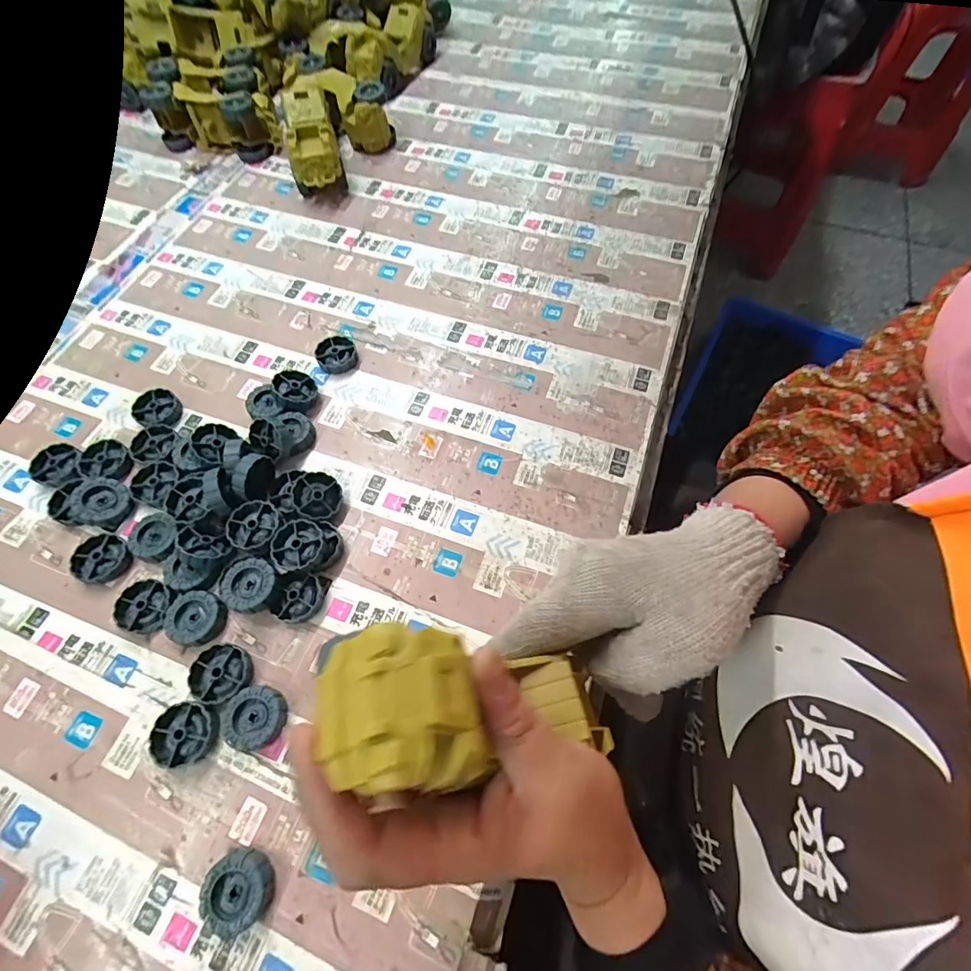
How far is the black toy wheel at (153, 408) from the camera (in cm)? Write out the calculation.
Edge pixels: (131, 408), (183, 408)
True size: about 4.9 cm
Size in the image = 183 - 131 = 52 px
Focal length: about 460 px
Depth = focal length * true size / size in the image = 460 * 4.9 / 52 = 43.3 cm
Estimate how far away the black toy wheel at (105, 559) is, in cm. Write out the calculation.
Edge pixels: (70, 559), (132, 559)
True size: about 4.9 cm
Size in the image = 132 - 70 = 62 px
Depth = focal length * true size / size in the image = 460 * 4.9 / 62 = 36.4 cm
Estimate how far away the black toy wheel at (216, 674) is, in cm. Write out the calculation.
Edge pixels: (187, 676), (254, 676)
True size: about 4.7 cm
Size in the image = 254 - 187 = 67 px
Depth = focal length * true size / size in the image = 460 * 4.7 / 67 = 32.3 cm
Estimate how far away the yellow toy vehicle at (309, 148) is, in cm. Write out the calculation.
Edge pixels: (295, 85), (322, 193)
True size: about 13.3 cm
Size in the image = sqrt((322 - 295)^2 + (193 - 85)^2) = 111 px
Depth = focal length * true size / size in the image = 460 * 13.3 / 111 = 55.1 cm
